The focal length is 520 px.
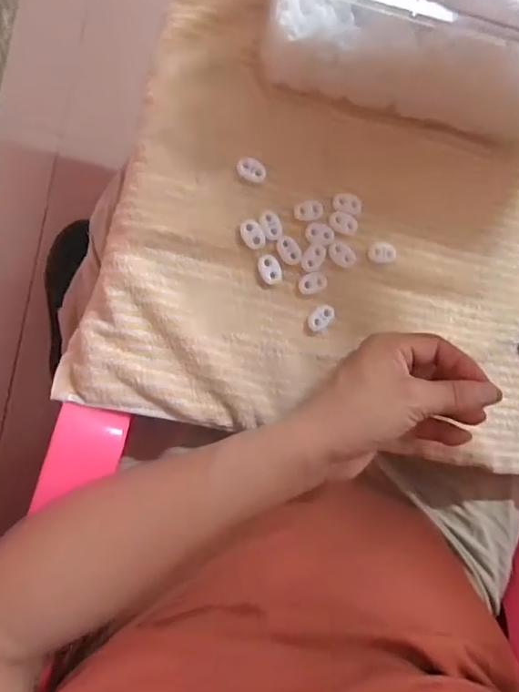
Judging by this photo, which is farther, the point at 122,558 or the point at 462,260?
the point at 462,260

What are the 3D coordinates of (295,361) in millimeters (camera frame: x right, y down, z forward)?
(26, 12, 384)

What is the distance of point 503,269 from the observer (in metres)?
0.442

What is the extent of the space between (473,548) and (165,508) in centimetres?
31.3

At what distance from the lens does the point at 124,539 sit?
0.306 m

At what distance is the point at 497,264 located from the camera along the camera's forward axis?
0.441 m

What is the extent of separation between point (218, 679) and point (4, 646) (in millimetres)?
112

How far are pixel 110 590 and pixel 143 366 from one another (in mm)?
139

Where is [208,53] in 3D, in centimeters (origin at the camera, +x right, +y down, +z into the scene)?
(-3.6, -20.7, 36.1)

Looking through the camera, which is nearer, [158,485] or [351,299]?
[158,485]

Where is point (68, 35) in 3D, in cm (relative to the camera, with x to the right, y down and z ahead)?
(-30.2, -49.0, 80.2)

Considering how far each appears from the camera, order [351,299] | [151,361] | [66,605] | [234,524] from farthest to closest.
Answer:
1. [351,299]
2. [151,361]
3. [234,524]
4. [66,605]

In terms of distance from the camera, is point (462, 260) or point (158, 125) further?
point (462, 260)

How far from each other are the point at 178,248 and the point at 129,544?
0.198m

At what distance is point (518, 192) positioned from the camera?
1.413 feet

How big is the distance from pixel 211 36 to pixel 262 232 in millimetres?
141

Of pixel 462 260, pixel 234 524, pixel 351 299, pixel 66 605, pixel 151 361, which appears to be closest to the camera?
pixel 66 605

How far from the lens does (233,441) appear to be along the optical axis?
12.87 inches

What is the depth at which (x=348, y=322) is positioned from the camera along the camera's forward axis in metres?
0.393

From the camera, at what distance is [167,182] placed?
0.367 meters

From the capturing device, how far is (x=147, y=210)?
1.188 feet

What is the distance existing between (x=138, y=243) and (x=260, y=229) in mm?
88

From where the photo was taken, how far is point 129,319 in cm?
35.6
